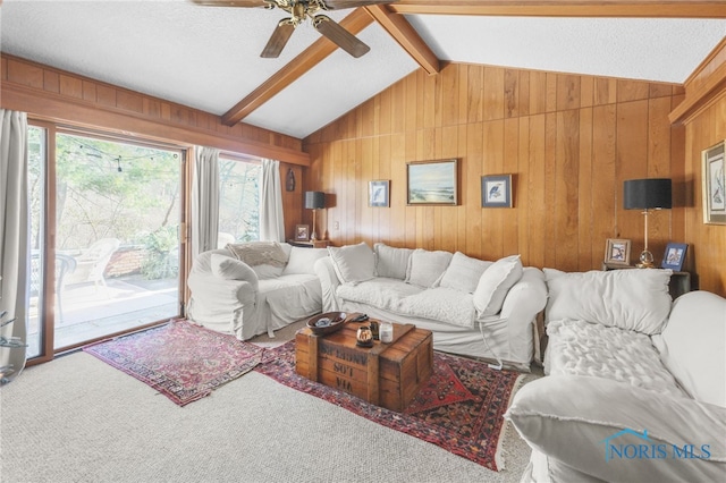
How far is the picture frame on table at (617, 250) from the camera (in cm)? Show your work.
Endpoints: (617, 238), (617, 264)
True size ~ 25.3 cm
Size in pixels = 264 - 238 = 26 px
Focal length ~ 330 px
Distance = focal length * true size / size in pixels = 330 * 25.3 / 26 = 321.1 cm
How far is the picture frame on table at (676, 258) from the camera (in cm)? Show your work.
Endpoints: (680, 242), (673, 271)
True size ~ 25.1 cm
Size in pixels = sqrt((680 - 673)**2 + (271 - 242)**2) = 30 px
Distance = focal length * true size / size in pixels = 330 * 25.1 / 30 = 276.1 cm
